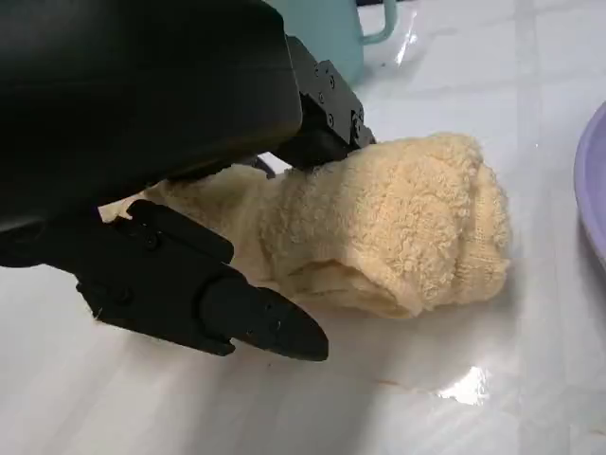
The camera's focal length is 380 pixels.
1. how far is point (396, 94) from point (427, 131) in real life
about 5.4 centimetres
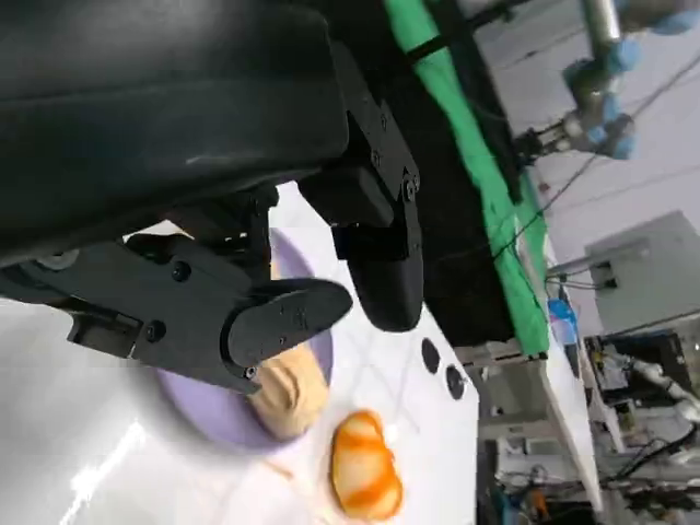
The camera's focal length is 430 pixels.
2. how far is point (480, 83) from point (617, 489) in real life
about 167.0 centimetres
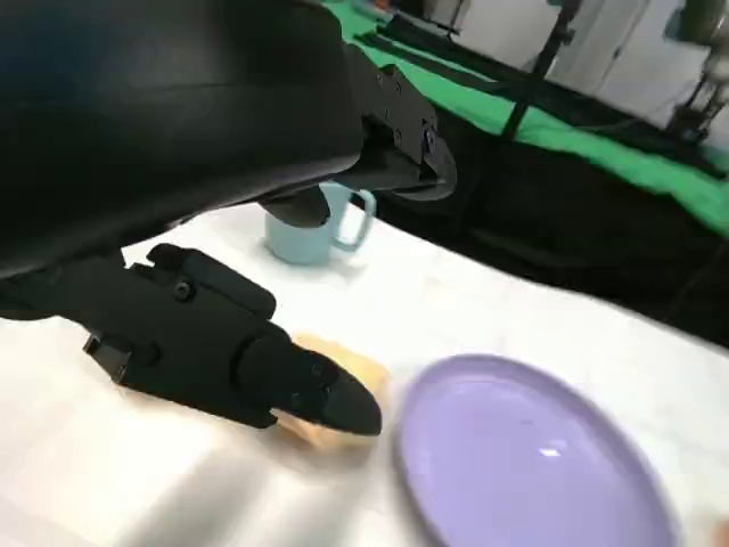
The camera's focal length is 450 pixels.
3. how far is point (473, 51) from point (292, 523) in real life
about 130.2 centimetres
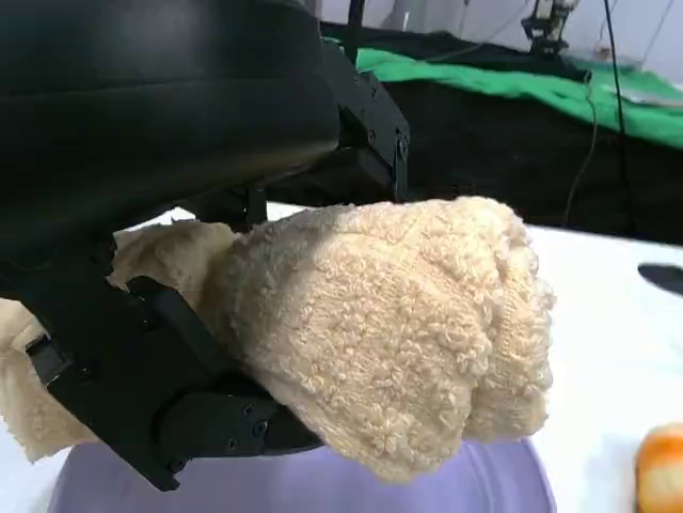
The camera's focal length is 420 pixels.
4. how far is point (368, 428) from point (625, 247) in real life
about 45.4 centimetres
